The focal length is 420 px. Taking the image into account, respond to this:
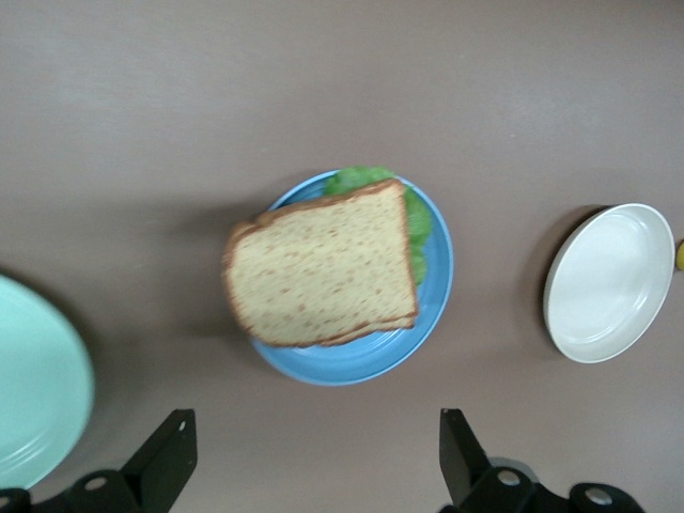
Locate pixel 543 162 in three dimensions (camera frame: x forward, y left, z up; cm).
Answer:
(43.5, -20.9, 10.4)

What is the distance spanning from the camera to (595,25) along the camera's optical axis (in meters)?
0.414

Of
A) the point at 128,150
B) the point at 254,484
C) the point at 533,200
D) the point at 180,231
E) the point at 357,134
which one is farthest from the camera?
the point at 533,200

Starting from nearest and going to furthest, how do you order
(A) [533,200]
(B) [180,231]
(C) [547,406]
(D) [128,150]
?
1. (D) [128,150]
2. (B) [180,231]
3. (A) [533,200]
4. (C) [547,406]

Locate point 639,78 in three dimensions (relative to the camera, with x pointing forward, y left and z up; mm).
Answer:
(452, -323, 201)

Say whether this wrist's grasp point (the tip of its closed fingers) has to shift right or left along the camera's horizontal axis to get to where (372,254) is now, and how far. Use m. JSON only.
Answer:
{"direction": "right", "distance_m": 0.032}

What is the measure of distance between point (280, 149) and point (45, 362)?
242 mm

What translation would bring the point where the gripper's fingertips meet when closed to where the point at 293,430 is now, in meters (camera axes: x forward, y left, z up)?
(0.246, 0.041, -0.106)

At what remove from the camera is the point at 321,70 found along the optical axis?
1.093 feet

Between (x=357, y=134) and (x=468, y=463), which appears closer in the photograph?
(x=468, y=463)

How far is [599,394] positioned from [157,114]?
2.074ft

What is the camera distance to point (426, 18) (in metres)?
0.353

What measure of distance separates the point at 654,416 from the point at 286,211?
676 mm

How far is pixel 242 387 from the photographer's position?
38.0cm

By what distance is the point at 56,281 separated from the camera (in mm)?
305

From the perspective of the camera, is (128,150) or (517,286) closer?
(128,150)

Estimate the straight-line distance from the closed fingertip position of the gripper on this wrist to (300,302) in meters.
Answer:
0.165

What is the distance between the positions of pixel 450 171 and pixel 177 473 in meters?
0.344

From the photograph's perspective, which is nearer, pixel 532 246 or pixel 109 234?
pixel 109 234

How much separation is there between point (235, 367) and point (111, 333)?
0.345ft

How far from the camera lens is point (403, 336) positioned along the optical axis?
417 mm

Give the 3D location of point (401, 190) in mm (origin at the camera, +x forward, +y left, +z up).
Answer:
(321, -43, 54)

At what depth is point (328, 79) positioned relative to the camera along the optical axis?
13.28 inches

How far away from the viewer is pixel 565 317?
1.641ft

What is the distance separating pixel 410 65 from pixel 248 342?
282mm

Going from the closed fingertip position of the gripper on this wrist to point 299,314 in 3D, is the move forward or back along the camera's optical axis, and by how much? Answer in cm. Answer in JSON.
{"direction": "forward", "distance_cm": 16.4}

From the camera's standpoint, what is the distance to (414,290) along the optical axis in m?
0.350
